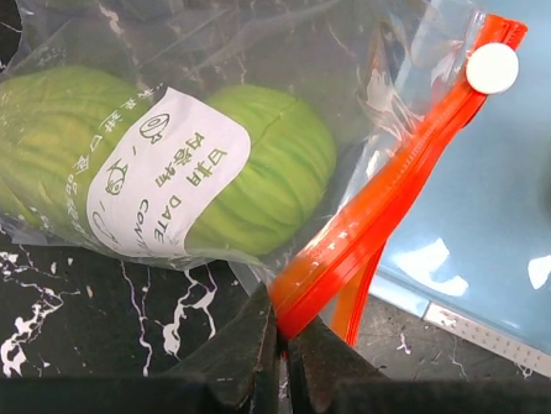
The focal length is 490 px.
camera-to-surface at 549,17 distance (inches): 13.5
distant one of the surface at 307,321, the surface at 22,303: surface at 22,303
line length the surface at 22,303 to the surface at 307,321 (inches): 11.2
